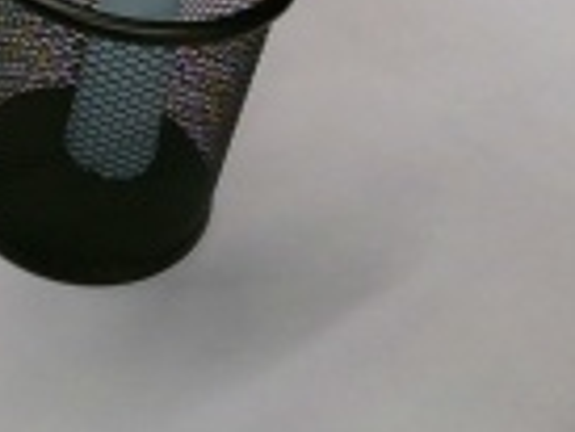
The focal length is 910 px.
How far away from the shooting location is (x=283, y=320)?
0.283 meters

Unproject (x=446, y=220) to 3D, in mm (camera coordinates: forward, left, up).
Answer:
(334, -54, -1)

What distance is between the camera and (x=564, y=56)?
425 millimetres

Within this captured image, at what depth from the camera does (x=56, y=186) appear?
24.3 centimetres

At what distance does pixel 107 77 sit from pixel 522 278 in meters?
0.172

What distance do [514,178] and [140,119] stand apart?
0.179 metres

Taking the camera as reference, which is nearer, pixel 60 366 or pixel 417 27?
pixel 60 366

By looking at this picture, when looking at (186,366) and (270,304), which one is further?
(270,304)

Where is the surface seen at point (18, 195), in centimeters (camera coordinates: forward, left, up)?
(24.8, 7.5, 0.5)

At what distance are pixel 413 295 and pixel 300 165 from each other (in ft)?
0.199

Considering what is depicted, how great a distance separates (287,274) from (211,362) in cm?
4.4

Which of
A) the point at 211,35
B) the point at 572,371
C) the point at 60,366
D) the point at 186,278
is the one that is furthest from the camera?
the point at 572,371

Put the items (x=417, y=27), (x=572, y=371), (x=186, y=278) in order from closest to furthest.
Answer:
(x=186, y=278), (x=572, y=371), (x=417, y=27)

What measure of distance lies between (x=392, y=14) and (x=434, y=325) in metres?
0.166

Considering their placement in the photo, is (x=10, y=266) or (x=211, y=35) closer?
(x=211, y=35)

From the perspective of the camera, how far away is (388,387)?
279mm

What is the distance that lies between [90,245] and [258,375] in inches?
2.37

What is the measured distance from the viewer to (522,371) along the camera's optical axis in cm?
29.8

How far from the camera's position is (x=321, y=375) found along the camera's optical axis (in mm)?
275

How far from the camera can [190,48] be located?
21.0cm

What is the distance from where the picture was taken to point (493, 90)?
0.392m

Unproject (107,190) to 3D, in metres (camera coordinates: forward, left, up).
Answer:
(0.245, 0.049, 0.007)

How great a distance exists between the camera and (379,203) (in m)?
0.329
